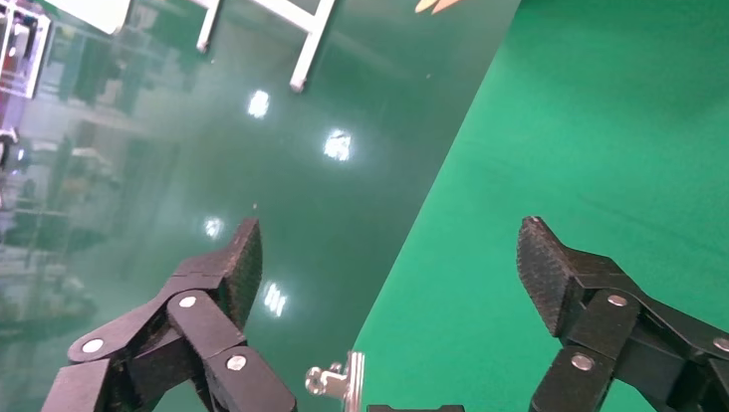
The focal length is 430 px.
Which one is deeper in the image, the point at (x=407, y=94) or the point at (x=361, y=342)?
=> point at (x=407, y=94)
Compute the depth difference, the point at (x=189, y=16) minus the point at (x=412, y=247). In centimeters, please.
=> 180
what depth is the point at (x=146, y=234) at
In centimeters, please.
=> 218
Who is nearer to the camera, the point at (x=323, y=47) or the point at (x=140, y=266)?
=> point at (x=323, y=47)
